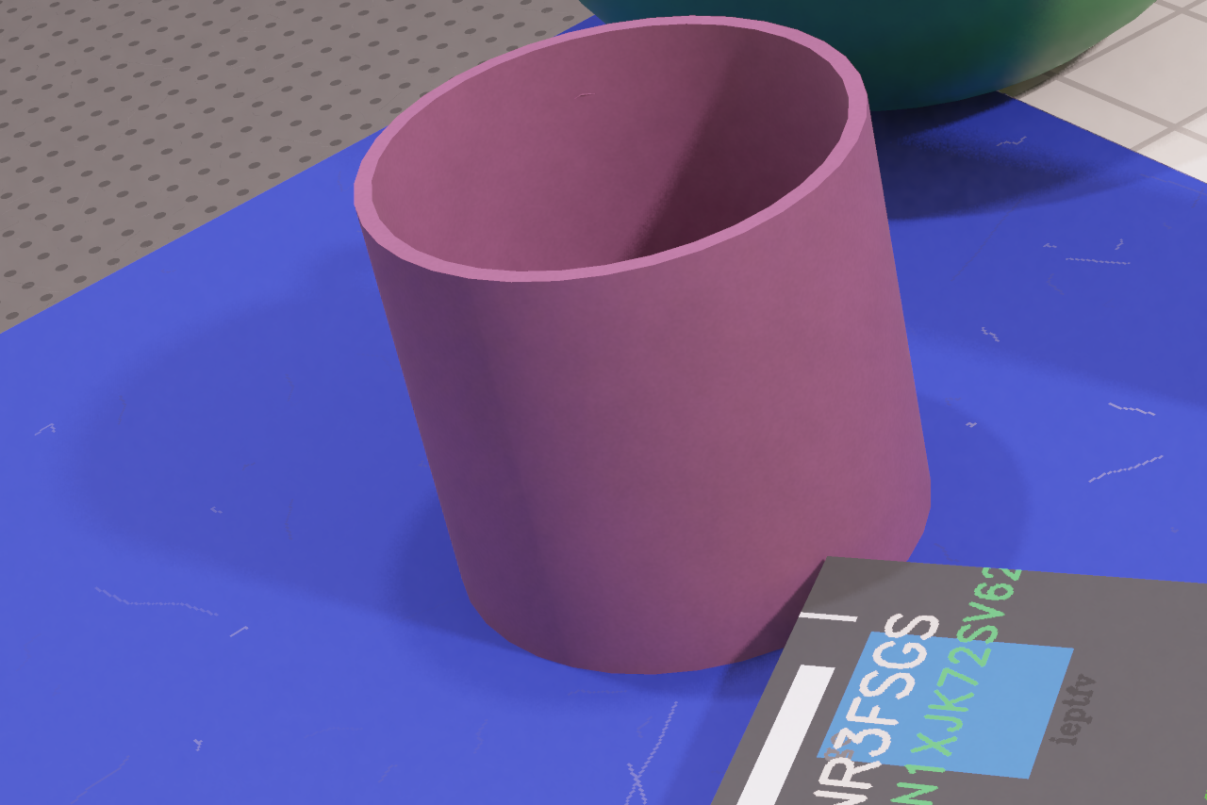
Could you estimate how far the mug at (663, 378) is from the camera, in centimetres? Answer: 42.9 centimeters.
How far off is the point at (450, 324) from whoever took this picture, in centimetres? Answer: About 43.5 centimeters from the camera.
I want the one farther from the camera, the point at (1198, 741) or the point at (923, 346). Answer: The point at (923, 346), it's more distant.
